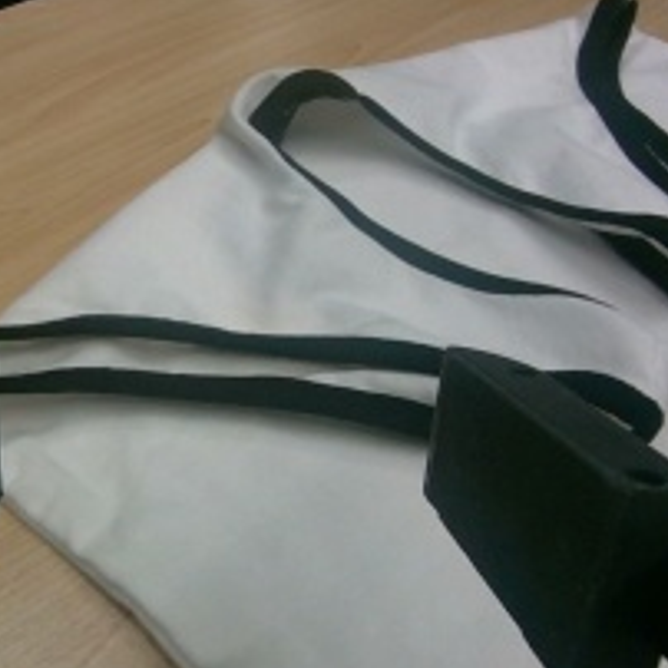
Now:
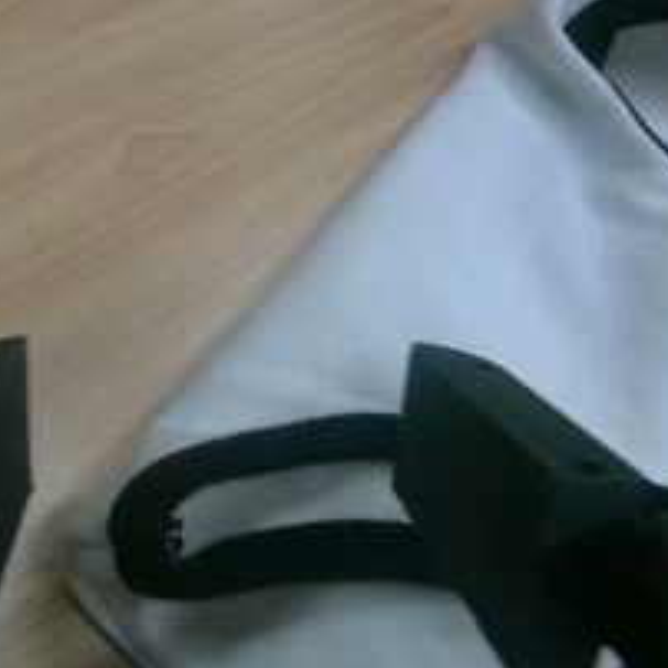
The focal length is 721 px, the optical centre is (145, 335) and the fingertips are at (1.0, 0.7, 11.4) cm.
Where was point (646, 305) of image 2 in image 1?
[277, 251]
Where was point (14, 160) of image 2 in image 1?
out of view
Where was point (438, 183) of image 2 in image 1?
[165, 208]
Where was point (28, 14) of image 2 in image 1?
out of view
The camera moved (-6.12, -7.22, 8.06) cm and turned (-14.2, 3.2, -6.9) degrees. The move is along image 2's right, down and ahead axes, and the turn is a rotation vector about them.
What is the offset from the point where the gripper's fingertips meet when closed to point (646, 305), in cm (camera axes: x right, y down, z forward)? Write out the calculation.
Match in image 1: (277, 251)
Lens distortion: small
Without the rotation = (277, 251) rotated by (14.2, -3.2, 6.9) degrees = (263, 78)
Shift in x = 263 - 646 = -383 px
Pixels from centre = 263 - 145 = 118 px
Depth = (focal length * move right - pixels from centre * move ahead) / shift = (721 * (-6.12) - 118 * 8.06) / (-383) = (-4412.52 - 951.08) / (-383) = -5363.6 / (-383) = 14.0 cm
Right of the camera = (x - centre x) * depth / focal length = (646 - 145) * 14.0 / 721 = 9.7 cm
Down from the camera = (y - centre y) * depth / focal length = (305 - 335) * 14.0 / 721 = -0.6 cm
From the fingertips = (right, down, depth) - fingertips = (9.7, -0.6, 14.0) - (1.0, 0.7, 11.4) = (8.7, -1.3, 2.6) cm
Is that point where the fingertips would close? no
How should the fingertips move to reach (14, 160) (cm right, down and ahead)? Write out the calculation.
Match in image 1: out of view, so can't triangulate
Depth ≈ 16.4 cm
Right of the camera = (x - centre x) * depth / focal length = (14 - 145) * 16.4 / 721 = -3.0 cm
Down from the camera = (y - centre y) * depth / focal length = (160 - 335) * 16.4 / 721 = -4.0 cm
From the fingertips = (right, down, depth) - fingertips = (-3.0, -4.0, 16.4) - (1.0, 0.7, 11.4) = (-4.0, -4.7, 5.0) cm
Is that point where the fingertips would close? no
